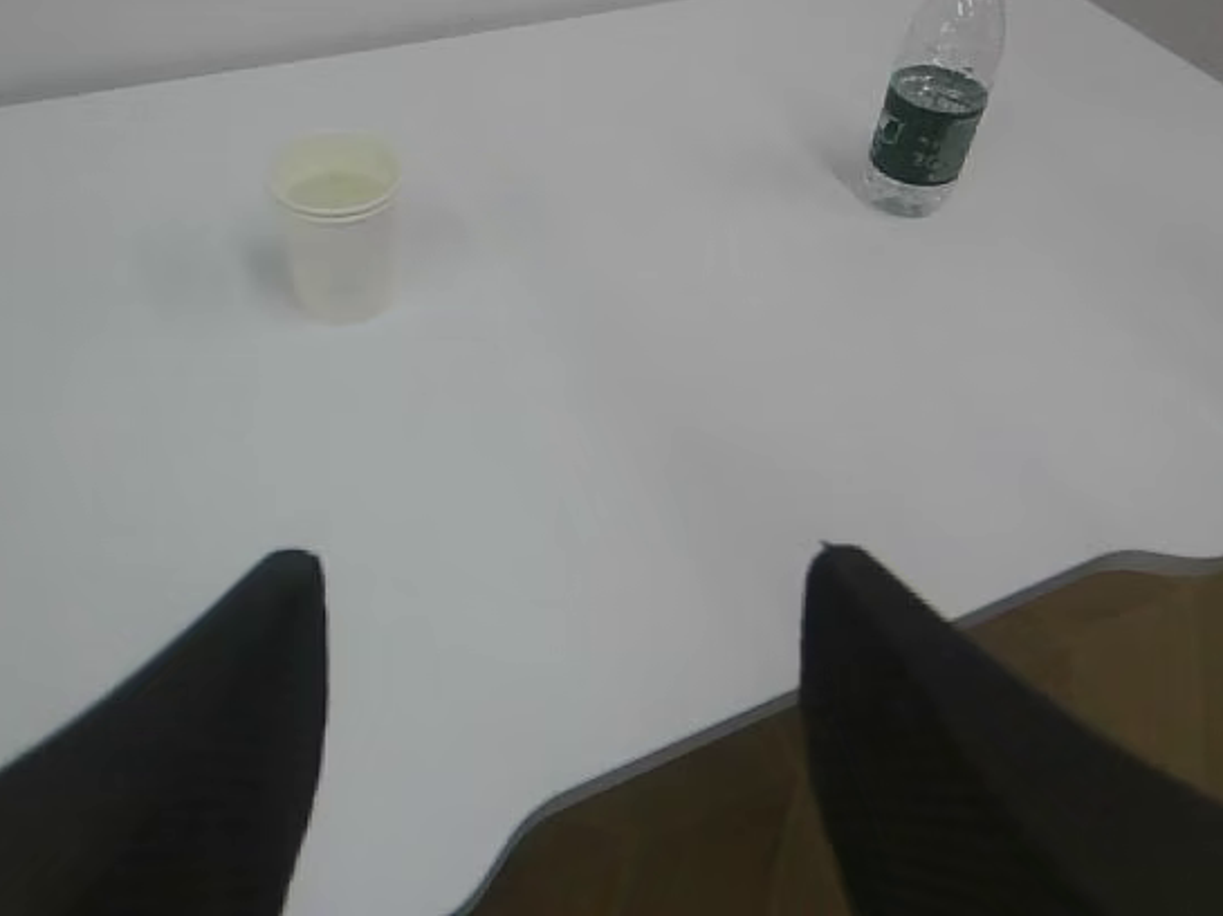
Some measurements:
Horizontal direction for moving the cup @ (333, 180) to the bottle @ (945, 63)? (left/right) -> right
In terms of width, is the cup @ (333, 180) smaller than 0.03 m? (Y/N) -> N
